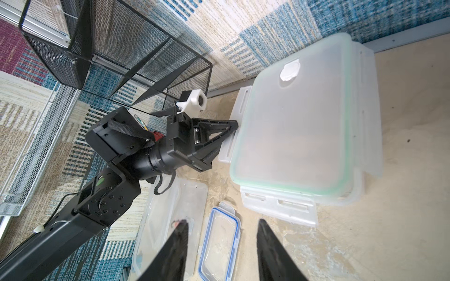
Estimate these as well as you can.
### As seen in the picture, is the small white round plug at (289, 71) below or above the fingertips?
Above.

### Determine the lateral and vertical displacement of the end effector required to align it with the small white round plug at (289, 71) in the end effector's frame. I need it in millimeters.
97 millimeters to the right, then 68 millimeters up.

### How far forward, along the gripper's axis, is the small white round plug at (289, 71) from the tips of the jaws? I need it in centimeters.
18.9 centimeters.

